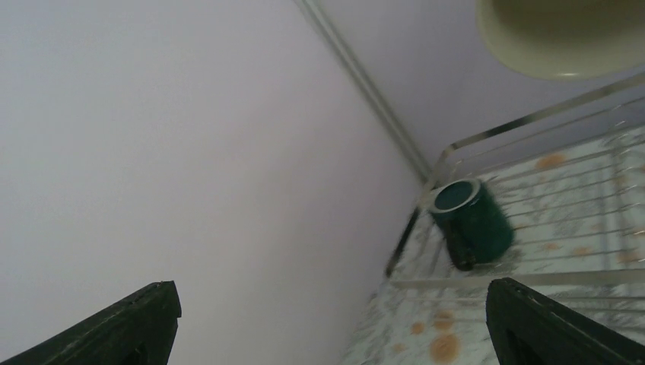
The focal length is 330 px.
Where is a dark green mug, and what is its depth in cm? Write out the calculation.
Position in the image: (471, 220)
Endpoints: (454, 182), (489, 262)
Span in pixels = √((489 - 454)² + (262 - 182)²) = 87 px
Real span ≈ 11.5 cm
Distance = focal length · real span / span in pixels = 330 · 11.5 / 87 = 43.6 cm
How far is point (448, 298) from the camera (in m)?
0.46
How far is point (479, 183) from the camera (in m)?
0.43
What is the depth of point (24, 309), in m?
0.28
